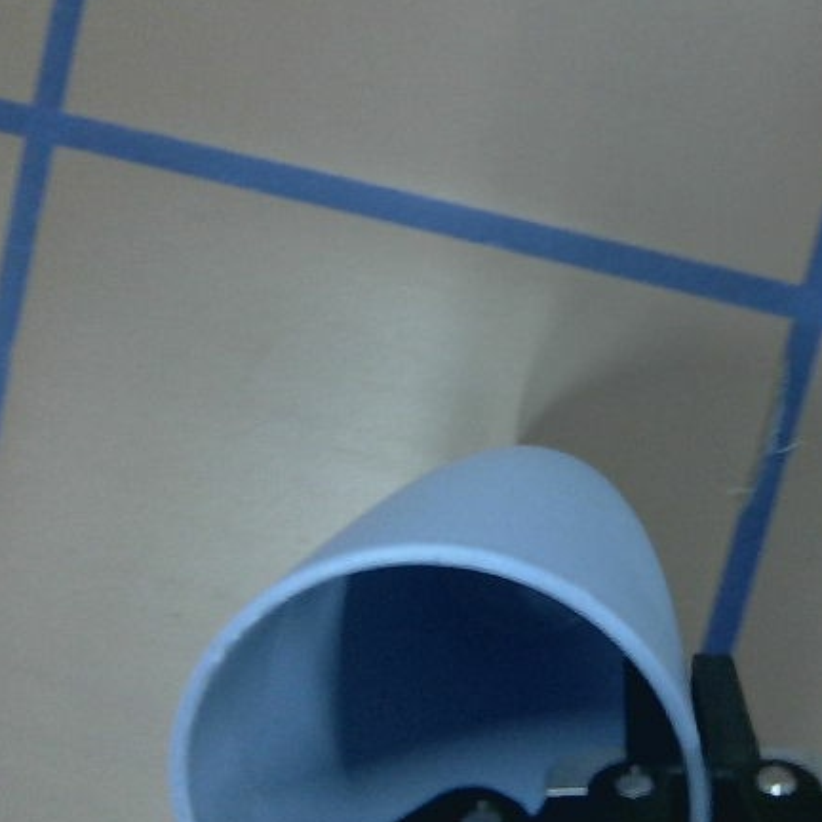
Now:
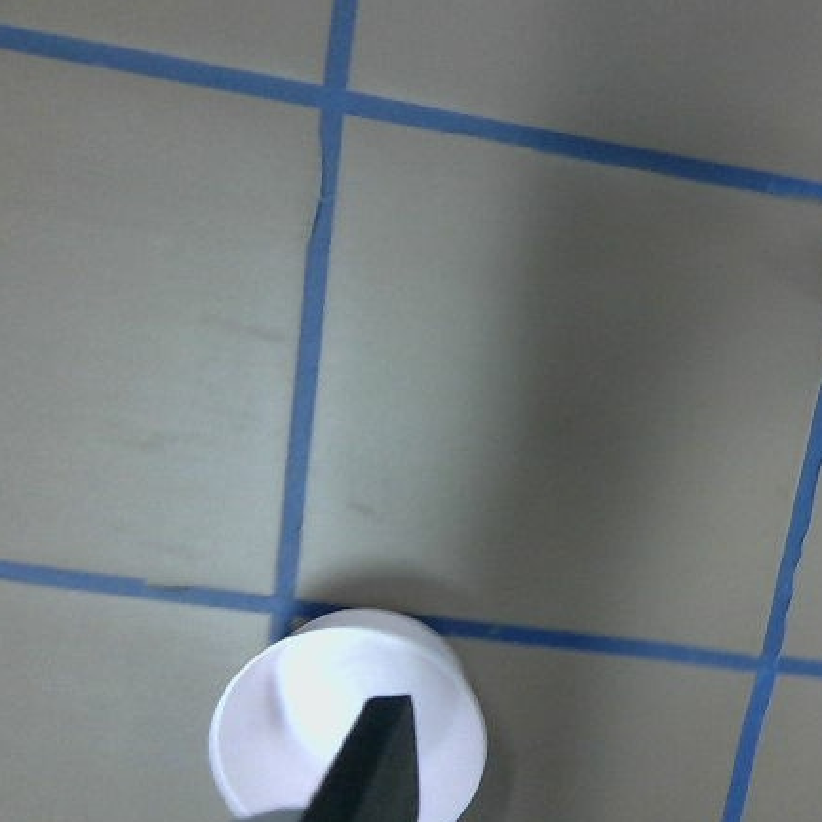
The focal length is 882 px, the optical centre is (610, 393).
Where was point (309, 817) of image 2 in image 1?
on the gripper
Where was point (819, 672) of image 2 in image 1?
out of view
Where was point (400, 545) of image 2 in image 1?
out of view
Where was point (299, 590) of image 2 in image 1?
out of view
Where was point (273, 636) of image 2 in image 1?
out of view
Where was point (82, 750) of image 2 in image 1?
out of view
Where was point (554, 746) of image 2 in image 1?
out of view
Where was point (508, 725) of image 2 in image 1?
out of view
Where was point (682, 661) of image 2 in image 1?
out of view
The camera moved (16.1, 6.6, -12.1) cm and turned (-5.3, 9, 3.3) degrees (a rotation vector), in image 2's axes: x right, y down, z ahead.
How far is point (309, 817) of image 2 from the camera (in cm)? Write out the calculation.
Match in image 1: it moves with the camera, so can't triangulate
Depth ≈ 11.1 cm
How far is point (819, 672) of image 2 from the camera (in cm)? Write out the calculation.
Match in image 1: out of view, so can't triangulate
Depth ≈ 44.9 cm
